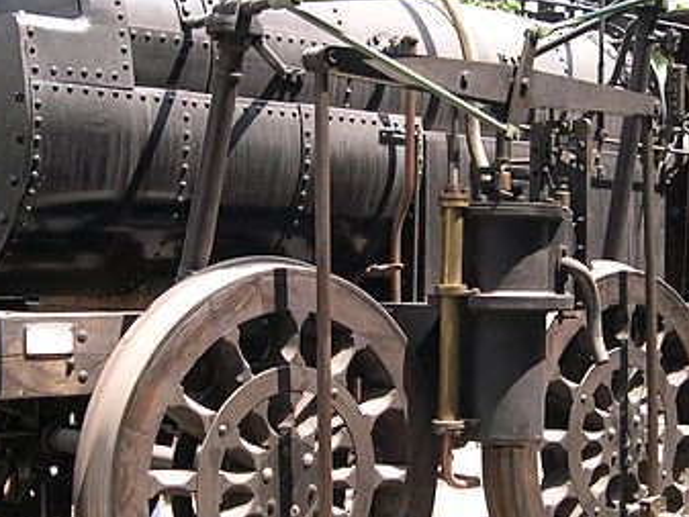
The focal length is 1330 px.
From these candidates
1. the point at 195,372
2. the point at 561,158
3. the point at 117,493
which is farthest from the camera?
the point at 561,158

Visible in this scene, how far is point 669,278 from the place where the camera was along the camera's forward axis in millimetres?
7661

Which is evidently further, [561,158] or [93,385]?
[561,158]

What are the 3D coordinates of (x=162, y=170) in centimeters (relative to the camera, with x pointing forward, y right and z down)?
(448, -61, -29)

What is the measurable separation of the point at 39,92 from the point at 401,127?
4.82 ft

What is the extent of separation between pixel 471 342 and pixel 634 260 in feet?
5.70

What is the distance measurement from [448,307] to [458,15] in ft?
4.89

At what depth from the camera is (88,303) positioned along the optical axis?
4.88m

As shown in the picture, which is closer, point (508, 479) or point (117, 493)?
point (117, 493)

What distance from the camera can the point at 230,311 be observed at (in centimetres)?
396

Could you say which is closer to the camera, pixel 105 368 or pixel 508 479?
pixel 105 368

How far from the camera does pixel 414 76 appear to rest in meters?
4.22

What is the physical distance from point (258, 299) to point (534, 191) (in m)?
1.49

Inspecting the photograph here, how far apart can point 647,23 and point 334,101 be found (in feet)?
4.61

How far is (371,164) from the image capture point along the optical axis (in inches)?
195

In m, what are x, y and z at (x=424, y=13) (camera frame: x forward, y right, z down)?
(5.45, 0.33, -1.00)

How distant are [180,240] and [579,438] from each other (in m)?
1.70

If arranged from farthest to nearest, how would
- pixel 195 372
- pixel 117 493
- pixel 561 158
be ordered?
pixel 561 158
pixel 195 372
pixel 117 493

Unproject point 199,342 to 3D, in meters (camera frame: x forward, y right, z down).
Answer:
(3.87, -0.42, 0.24)

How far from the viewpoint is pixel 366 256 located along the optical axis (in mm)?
5152

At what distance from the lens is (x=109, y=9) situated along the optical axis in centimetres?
442

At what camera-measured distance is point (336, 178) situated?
488 cm

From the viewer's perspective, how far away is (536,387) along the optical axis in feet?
15.2
